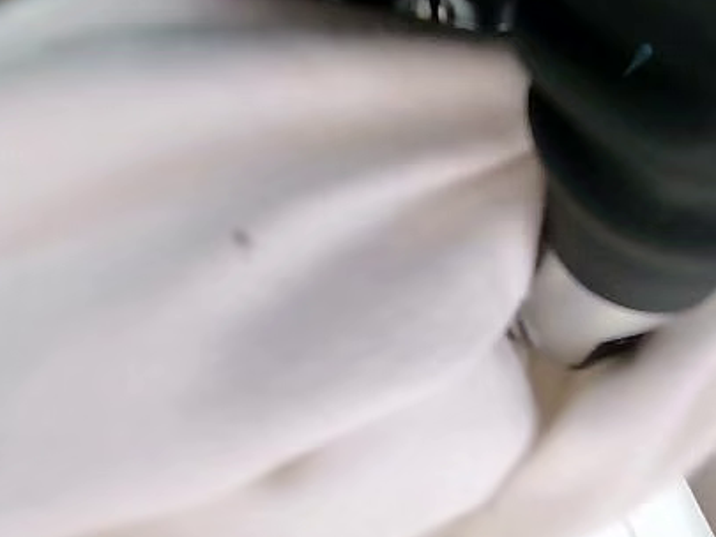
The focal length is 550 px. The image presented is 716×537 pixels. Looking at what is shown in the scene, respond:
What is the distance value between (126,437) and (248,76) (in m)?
0.049

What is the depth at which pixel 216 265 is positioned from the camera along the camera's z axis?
0.075 meters

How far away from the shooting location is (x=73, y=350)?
0.077 m

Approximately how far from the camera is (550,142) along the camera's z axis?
0.224 ft

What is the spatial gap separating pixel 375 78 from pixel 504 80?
0.017 meters

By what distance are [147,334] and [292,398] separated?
2.0 centimetres

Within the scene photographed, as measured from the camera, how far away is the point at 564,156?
0.221ft

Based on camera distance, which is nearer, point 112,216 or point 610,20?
point 610,20

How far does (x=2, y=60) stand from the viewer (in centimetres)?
7.8

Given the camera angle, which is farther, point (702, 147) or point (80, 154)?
point (80, 154)

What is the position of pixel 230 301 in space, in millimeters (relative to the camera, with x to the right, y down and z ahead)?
(-16, 4, 76)

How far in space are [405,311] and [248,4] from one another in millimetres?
45

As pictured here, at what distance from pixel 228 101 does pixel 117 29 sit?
0.016 metres

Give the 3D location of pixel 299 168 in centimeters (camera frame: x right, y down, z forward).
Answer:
(-0.7, -1.3, 7.7)

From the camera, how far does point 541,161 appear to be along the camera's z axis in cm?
7.0

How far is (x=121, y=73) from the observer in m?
0.075

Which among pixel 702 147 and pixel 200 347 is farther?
pixel 200 347

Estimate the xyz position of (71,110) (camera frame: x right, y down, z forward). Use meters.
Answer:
(-0.033, -0.018, 0.075)

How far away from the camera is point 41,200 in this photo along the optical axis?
77 mm

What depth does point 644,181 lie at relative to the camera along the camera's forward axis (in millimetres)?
60
